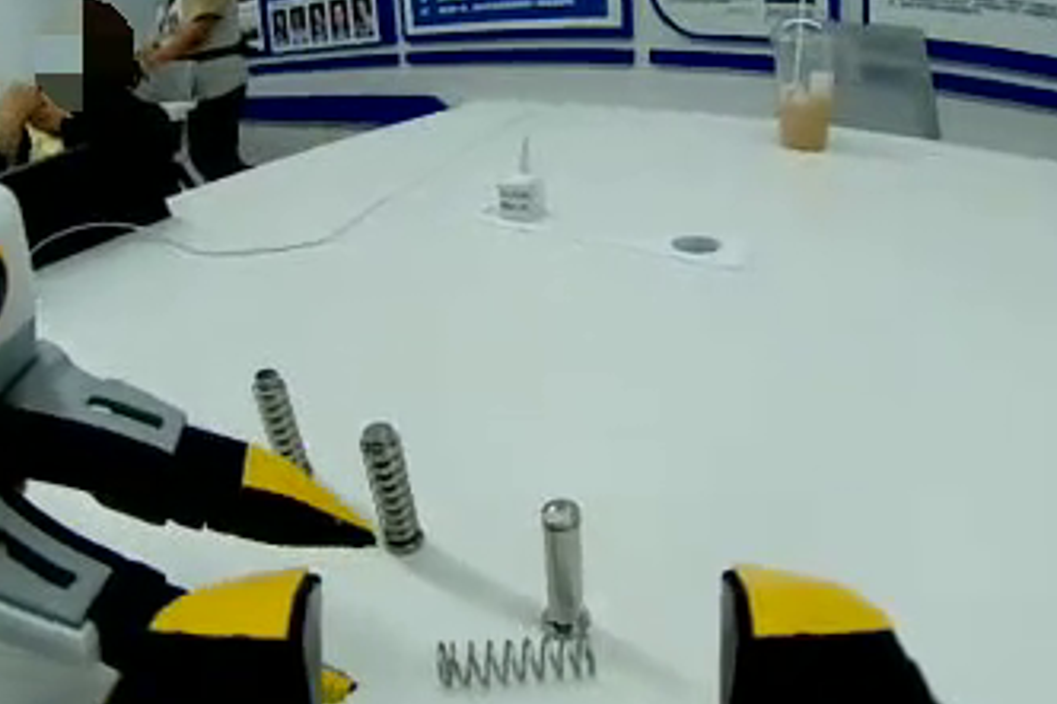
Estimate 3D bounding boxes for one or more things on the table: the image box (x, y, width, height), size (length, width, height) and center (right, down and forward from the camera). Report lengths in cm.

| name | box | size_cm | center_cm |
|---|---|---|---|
| metal cylinder pin | [541, 500, 48, 137] | [1.4, 0.7, 5.8] | [1.3, 7.6, 21.3] |
| metal spring | [360, 420, 63, 134] | [1.6, 0.8, 5.7] | [-5.2, 5.7, 25.3] |

